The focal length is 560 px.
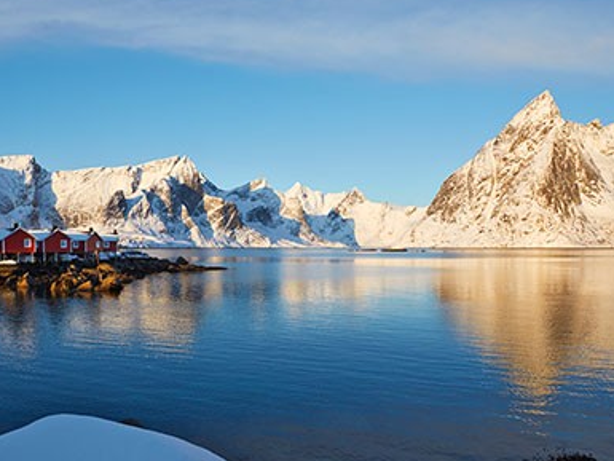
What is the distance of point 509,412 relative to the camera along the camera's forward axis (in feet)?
59.6

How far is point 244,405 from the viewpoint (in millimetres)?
18477

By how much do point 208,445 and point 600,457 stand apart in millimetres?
9935

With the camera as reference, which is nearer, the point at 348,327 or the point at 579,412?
the point at 579,412

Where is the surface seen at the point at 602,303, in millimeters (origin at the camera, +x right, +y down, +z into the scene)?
(25061, 6414, 50302)

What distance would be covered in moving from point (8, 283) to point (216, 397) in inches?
2102

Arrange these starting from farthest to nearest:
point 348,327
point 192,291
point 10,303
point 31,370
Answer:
point 192,291 → point 10,303 → point 348,327 → point 31,370

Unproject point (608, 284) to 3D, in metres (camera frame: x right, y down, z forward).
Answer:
(35.74, 6.67, 70.43)

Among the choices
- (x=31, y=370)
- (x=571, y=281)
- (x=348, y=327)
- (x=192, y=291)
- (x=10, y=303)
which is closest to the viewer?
(x=31, y=370)

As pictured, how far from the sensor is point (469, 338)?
32.4 metres

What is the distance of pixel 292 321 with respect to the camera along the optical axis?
130 ft

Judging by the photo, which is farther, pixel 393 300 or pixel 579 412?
pixel 393 300

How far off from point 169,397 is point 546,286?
6079 cm

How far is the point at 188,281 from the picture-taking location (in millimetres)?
76205

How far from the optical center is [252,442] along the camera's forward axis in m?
14.9

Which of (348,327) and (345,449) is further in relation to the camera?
(348,327)

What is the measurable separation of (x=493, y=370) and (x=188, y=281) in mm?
57352

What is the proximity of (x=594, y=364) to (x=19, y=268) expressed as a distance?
6603 cm

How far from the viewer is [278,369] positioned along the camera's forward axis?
80.2 ft

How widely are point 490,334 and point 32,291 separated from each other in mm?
47543

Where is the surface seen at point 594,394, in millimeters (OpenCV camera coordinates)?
(10120, 5884, 20658)

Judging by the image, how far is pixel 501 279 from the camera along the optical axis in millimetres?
81419

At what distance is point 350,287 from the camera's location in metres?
68.2
